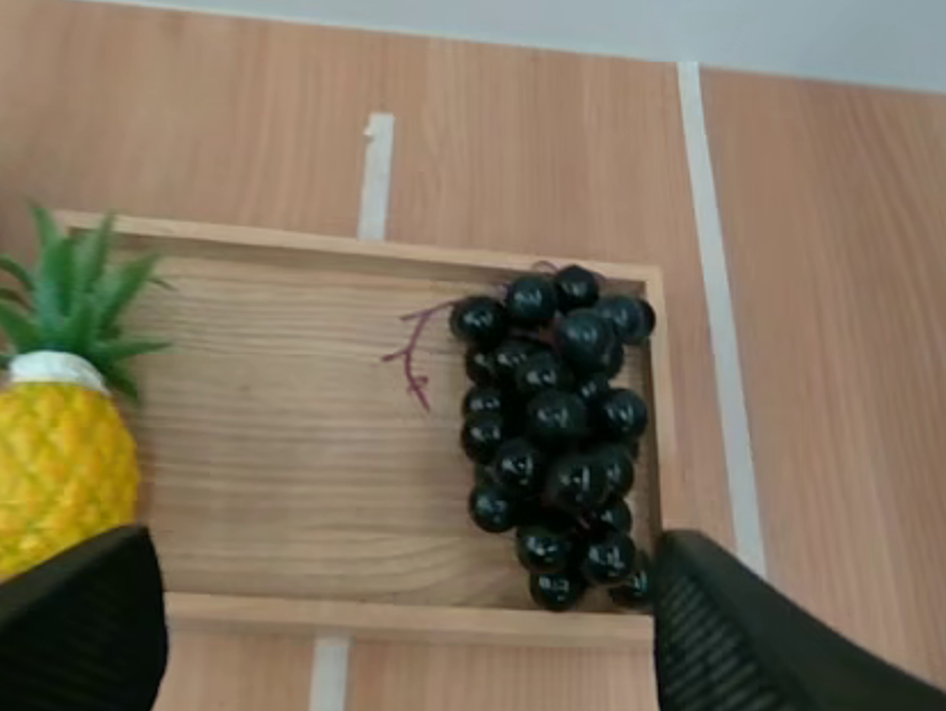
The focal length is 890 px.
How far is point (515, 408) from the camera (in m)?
0.330
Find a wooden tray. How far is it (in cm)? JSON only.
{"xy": [307, 488], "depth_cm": 34.3}
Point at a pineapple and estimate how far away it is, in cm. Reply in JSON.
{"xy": [42, 465], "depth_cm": 27.6}
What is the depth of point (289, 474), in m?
0.345
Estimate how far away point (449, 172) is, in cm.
43.6
